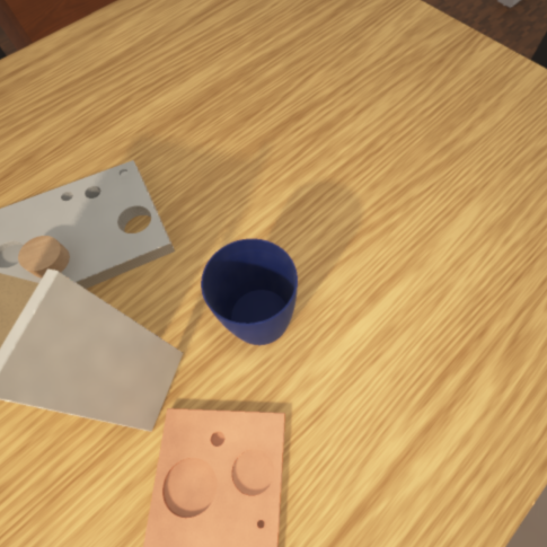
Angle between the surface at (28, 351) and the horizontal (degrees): 79
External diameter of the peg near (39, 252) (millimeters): 37
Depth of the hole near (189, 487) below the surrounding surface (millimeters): 4
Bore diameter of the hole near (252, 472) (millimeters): 33
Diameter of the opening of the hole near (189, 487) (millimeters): 42
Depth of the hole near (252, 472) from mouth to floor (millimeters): 4
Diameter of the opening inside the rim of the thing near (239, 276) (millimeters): 69
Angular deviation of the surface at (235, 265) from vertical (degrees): 5
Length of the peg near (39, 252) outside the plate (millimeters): 15
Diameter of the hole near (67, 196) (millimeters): 12
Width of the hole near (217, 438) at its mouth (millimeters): 12
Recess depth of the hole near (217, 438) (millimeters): 6
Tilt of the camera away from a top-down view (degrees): 28
